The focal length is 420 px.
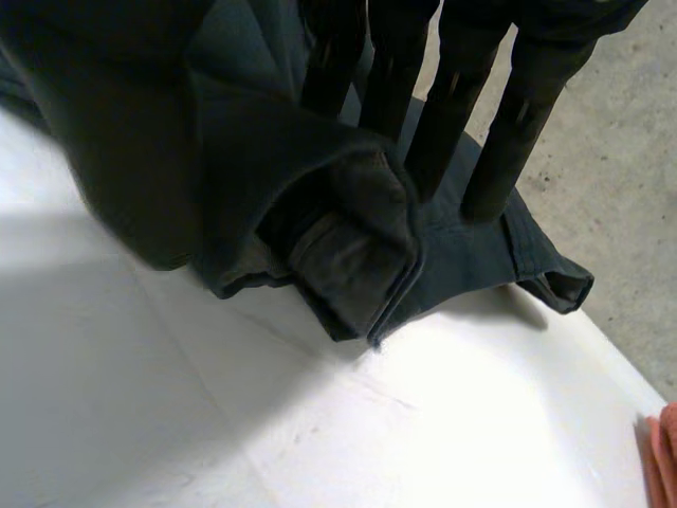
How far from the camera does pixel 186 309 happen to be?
118mm

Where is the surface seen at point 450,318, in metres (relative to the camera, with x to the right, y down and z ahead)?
(0.063, 0.037, 0.229)

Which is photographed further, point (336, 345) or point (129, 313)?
point (336, 345)

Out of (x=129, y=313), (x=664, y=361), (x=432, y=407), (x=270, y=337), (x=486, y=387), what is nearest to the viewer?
(x=129, y=313)

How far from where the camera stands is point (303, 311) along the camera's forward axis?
0.150 metres

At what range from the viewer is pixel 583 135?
0.513 metres

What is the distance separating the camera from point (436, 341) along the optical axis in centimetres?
20.2

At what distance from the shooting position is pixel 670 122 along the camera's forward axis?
46.9cm

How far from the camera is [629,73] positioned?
482mm

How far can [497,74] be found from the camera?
55.2 centimetres

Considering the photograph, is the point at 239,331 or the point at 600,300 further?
the point at 600,300

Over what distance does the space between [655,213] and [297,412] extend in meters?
0.541

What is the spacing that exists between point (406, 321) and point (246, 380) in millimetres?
98

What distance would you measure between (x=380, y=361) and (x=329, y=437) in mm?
46

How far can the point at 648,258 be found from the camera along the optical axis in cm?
49.4

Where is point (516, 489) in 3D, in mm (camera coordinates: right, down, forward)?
(74, 97, 168)

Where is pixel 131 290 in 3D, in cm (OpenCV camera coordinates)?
(-5.4, 1.1, 11.1)

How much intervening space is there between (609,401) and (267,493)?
333 millimetres

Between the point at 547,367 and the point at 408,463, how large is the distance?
0.187 metres

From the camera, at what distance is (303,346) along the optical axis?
139mm

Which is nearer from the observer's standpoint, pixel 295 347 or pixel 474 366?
pixel 295 347

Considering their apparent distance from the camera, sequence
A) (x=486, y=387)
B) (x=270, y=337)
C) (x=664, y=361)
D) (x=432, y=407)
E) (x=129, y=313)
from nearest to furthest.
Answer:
1. (x=129, y=313)
2. (x=270, y=337)
3. (x=432, y=407)
4. (x=486, y=387)
5. (x=664, y=361)

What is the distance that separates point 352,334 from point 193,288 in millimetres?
61
